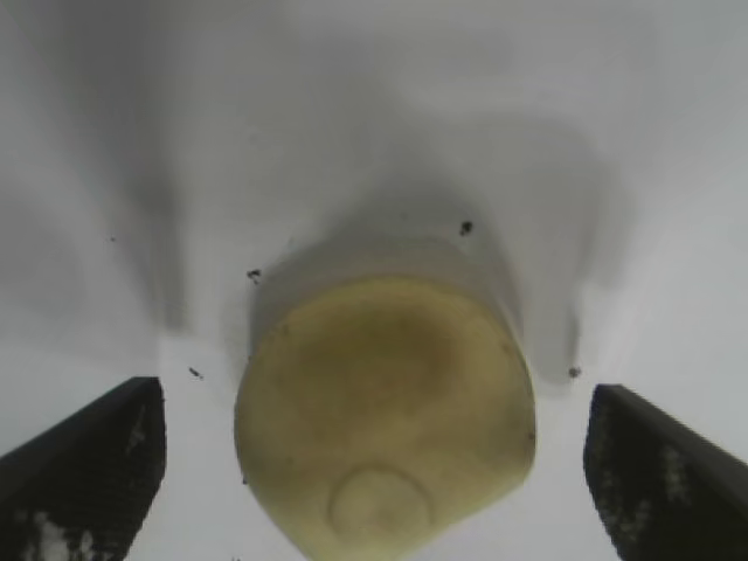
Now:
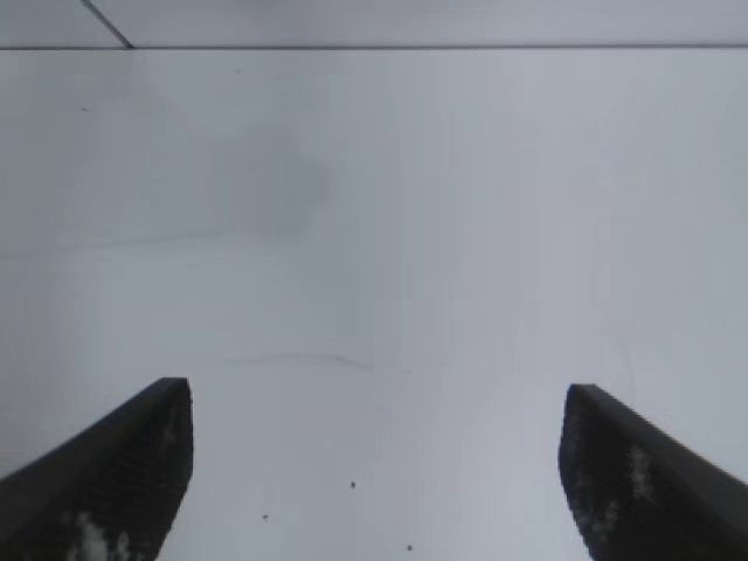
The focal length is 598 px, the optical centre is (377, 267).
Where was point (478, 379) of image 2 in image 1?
out of view
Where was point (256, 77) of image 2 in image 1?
out of view
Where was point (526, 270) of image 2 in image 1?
out of view
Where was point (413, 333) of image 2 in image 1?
out of view
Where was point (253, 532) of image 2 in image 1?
[217, 296]
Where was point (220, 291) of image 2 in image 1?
out of view
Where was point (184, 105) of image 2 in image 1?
out of view
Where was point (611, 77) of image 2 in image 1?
out of view
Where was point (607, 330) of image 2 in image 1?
out of view
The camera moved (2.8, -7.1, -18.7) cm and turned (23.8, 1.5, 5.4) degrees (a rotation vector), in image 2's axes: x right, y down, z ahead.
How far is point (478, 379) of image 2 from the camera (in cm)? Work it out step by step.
Same point in image 1: out of view, so can't triangulate
Depth by eye ≈ 30.9 cm
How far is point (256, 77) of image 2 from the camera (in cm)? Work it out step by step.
Same point in image 1: out of view, so can't triangulate
Depth by eye ≈ 31.6 cm
